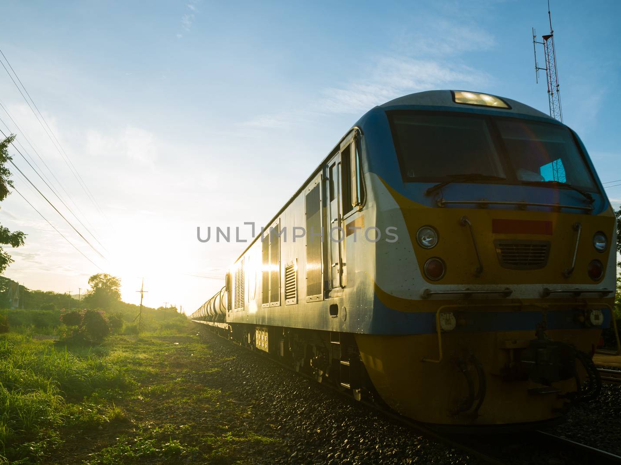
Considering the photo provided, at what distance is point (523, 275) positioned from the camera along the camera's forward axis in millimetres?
4139

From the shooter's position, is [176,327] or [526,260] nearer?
[526,260]

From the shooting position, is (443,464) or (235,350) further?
(235,350)

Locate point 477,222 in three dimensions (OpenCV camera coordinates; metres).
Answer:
(1.53, -0.09, 4.09)

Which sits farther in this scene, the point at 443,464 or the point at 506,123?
the point at 506,123

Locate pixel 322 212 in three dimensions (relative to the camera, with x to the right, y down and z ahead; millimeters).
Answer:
(162, -288, 6177)

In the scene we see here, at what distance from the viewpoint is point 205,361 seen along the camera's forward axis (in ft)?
46.8

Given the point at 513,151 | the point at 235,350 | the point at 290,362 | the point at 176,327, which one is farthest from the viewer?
the point at 176,327

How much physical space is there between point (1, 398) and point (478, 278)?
20.4 feet

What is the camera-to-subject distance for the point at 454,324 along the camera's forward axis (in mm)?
3875

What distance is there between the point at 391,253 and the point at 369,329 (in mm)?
758

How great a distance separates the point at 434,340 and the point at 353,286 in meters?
1.07

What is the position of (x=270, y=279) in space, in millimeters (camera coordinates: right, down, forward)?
(-912, 1056, 9897)

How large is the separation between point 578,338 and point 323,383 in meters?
4.56

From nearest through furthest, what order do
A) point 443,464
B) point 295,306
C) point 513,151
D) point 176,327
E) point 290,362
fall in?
1. point 443,464
2. point 513,151
3. point 295,306
4. point 290,362
5. point 176,327

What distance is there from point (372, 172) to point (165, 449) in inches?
149

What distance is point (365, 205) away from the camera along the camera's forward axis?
4494mm

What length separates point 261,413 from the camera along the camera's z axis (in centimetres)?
670

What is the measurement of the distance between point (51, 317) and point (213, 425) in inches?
1877

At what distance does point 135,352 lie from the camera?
56.5ft

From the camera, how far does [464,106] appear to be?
4.94 m

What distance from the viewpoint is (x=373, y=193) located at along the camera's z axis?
4332 mm

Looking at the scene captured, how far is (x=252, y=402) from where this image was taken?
7.51 metres
